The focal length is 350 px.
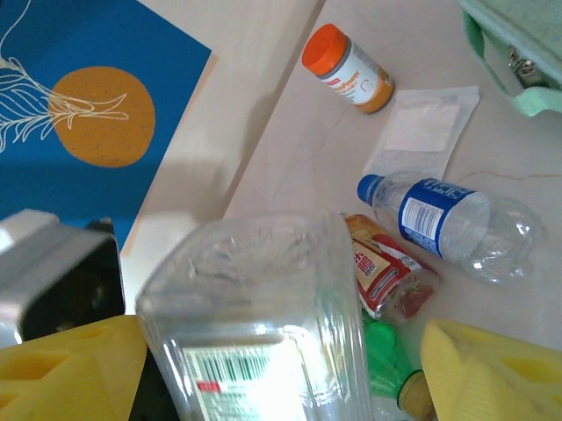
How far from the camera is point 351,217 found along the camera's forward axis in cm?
33.2

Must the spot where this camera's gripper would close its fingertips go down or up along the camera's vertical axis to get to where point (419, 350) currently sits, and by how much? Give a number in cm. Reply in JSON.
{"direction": "down", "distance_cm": 8.3}

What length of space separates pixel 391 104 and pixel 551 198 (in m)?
0.206

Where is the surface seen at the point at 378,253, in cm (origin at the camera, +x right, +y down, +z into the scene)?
(8.2, 3.6, 28.5)

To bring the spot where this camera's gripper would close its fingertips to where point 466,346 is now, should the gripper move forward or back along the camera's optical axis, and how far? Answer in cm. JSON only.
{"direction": "back", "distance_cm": 2.0}

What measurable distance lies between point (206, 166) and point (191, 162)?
0.099 ft

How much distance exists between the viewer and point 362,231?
0.311 metres

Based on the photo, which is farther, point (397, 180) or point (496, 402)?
point (397, 180)

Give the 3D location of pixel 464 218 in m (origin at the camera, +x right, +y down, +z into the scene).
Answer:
(0.128, 0.006, 0.237)

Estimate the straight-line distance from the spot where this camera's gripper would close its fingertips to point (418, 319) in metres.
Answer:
0.242

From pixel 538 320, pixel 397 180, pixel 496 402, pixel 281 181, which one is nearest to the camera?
pixel 496 402

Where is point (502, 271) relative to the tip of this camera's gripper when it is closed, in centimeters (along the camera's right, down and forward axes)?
(14.5, 0.6, 13.0)

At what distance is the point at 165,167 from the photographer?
2.053 ft

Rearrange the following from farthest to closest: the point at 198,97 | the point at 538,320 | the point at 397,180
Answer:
the point at 198,97, the point at 397,180, the point at 538,320

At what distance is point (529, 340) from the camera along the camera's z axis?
0.764 feet

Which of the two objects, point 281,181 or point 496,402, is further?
point 281,181

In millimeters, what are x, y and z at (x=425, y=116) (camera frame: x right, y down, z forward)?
(152, -99, 358)

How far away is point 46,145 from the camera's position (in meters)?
0.522

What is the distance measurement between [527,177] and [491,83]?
0.342 feet

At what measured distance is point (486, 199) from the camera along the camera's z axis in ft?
0.771

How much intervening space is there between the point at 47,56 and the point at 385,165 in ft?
1.627

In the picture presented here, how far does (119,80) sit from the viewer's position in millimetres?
548

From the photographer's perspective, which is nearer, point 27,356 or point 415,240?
point 27,356

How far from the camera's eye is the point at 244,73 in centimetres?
65.0

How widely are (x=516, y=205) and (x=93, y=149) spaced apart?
22.58 inches

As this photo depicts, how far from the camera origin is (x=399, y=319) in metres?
0.292

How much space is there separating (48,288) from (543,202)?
0.306m
